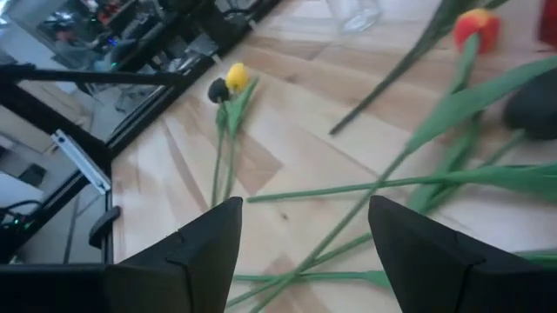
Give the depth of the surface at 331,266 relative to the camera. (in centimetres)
It's about 19.6 centimetres away.

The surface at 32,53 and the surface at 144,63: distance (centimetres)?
It comes to 400.3 centimetres.

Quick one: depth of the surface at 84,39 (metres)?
Around 3.294 metres.

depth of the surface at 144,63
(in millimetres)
The depth is 1003 millimetres.

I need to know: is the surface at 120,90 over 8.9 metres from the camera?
No

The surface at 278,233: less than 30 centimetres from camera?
Yes

